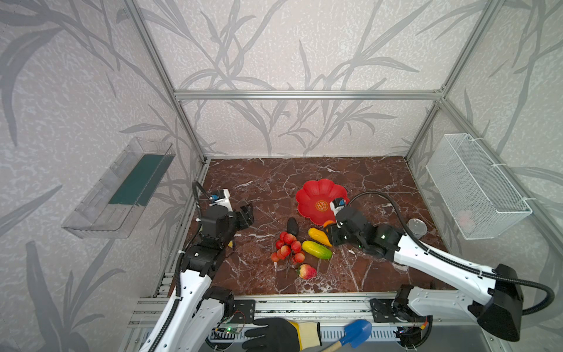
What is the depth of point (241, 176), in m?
1.153
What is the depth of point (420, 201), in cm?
105.9
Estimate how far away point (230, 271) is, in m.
0.848
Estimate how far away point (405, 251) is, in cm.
50.1
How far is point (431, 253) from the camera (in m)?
0.482
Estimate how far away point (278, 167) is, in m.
1.199
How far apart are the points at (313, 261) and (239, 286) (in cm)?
29.7
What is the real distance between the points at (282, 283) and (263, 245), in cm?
17.2
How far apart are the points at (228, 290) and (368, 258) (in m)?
0.546
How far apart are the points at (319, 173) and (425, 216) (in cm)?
54.0
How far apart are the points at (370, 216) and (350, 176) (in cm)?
24.8
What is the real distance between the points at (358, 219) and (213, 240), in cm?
38.3
